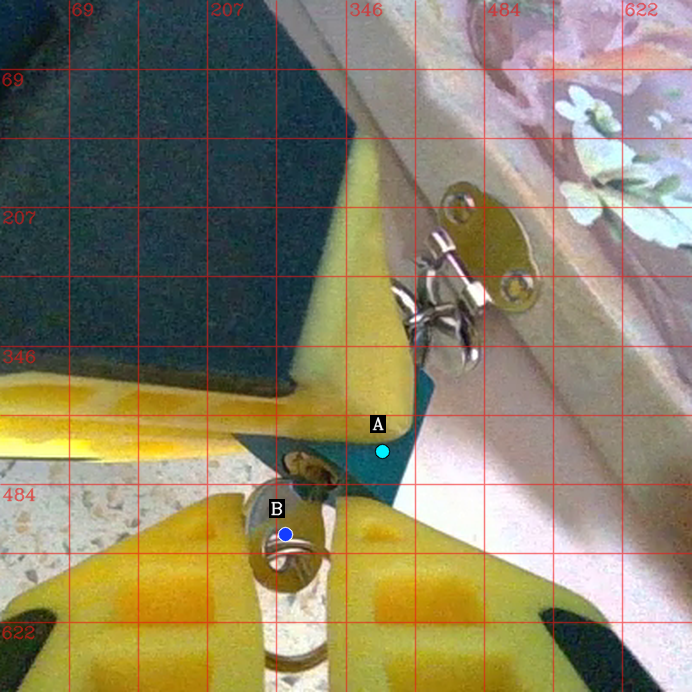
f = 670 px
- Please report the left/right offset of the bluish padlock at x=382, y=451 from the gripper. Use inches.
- 0.5 inches to the right.
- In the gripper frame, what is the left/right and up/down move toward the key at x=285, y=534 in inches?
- 0.1 inches to the left, 0.4 inches up.
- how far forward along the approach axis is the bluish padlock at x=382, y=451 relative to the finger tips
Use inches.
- 0.2 inches.
